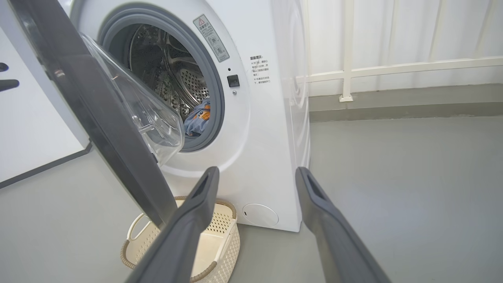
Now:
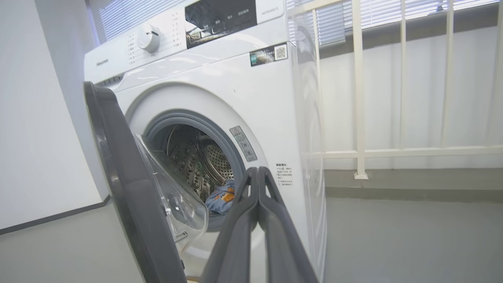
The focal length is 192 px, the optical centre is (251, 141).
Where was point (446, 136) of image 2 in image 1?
[436, 50]
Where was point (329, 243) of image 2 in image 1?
[312, 158]
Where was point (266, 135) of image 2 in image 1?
[236, 21]
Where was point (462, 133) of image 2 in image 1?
[452, 46]
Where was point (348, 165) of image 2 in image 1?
[333, 90]
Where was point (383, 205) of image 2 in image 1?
[365, 124]
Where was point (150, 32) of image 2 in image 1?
out of view
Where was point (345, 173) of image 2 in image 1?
[330, 97]
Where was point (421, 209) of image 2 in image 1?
[401, 124]
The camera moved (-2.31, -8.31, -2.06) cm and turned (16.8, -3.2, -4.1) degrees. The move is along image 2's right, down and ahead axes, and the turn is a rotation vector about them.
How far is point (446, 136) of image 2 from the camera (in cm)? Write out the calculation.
Same point in image 1: (436, 50)
Lens distortion: too large to triangulate
Depth ~ 93.5 cm
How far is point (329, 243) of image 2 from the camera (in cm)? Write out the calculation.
Same point in image 1: (312, 158)
Lens distortion: small
Without the rotation = (312, 158) rotated by (-16.8, 3.2, 4.1) degrees = (326, 224)
Shift in y = 224 - 243 = -19 px
Pixels from centre = 224 - 141 = 83 px
Depth = (focal length * move down - pixels from centre * move ahead) / shift = (192 * (-8.31) - 83 * (-2.06)) / (-19) = (-1595.52 - (-170.98)) / (-19) = -1424.54 / (-19) = 75.0 cm
